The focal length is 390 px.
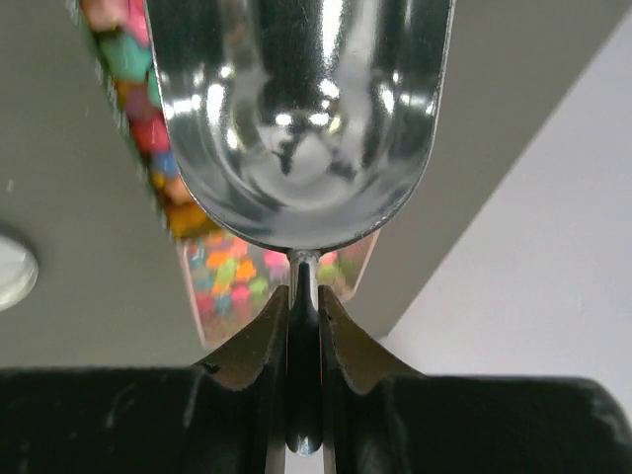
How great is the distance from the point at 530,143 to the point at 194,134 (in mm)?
477

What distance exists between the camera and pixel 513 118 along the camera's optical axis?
16.74 inches

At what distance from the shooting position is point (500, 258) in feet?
1.775

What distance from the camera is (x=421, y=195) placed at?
46.3 cm

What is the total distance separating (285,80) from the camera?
10.2 centimetres

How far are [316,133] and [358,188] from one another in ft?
0.068

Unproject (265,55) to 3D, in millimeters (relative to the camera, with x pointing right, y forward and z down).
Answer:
(-13, 99, -47)

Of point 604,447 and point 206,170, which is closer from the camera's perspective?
point 604,447

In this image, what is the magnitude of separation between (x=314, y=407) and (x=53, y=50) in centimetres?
21.3

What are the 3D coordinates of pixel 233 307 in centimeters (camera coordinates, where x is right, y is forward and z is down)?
(-9.5, 44.5, 7.7)

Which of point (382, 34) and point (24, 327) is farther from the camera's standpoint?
point (24, 327)

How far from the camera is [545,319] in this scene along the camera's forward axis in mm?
497

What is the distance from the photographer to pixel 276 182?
0.113 meters

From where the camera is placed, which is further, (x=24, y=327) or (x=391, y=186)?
(x=24, y=327)

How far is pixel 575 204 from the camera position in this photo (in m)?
0.437

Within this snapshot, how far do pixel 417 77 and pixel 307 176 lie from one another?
4.1cm

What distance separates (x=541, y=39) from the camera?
0.350 metres

